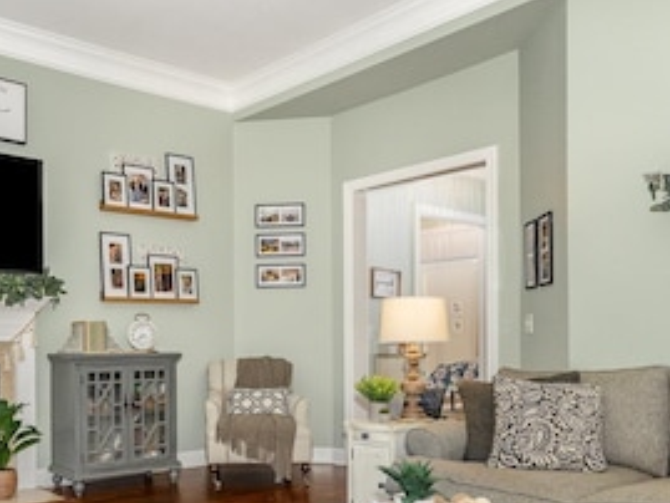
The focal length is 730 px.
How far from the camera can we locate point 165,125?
5.73 m

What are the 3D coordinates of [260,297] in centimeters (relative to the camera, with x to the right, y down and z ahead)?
(-63, 39, 604)

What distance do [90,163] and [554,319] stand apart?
323 cm

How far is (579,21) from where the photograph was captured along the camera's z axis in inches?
169

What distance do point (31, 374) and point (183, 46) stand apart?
2551mm

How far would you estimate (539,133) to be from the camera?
4.74 meters

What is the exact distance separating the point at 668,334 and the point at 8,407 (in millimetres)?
3653

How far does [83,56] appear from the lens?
204 inches

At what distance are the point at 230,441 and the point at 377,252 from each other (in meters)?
2.44

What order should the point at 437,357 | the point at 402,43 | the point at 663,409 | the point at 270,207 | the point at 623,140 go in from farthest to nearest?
1. the point at 437,357
2. the point at 270,207
3. the point at 402,43
4. the point at 623,140
5. the point at 663,409

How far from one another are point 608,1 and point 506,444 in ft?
7.62

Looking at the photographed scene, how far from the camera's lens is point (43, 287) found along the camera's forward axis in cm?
453

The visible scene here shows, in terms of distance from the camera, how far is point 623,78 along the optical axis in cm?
411

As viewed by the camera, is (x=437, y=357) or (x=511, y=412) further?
(x=437, y=357)

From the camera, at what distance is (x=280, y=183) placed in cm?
621

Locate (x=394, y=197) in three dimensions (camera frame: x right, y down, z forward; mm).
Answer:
(499, -461, 7096)

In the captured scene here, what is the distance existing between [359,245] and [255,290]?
2.99ft

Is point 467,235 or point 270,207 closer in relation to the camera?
point 270,207

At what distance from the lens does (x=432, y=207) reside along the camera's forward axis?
755 cm

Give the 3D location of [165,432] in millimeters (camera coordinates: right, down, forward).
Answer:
(-1192, 1272, 4930)

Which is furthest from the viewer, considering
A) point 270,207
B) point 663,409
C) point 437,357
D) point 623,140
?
point 437,357

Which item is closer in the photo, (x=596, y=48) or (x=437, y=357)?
(x=596, y=48)

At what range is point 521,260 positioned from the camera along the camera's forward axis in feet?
16.3
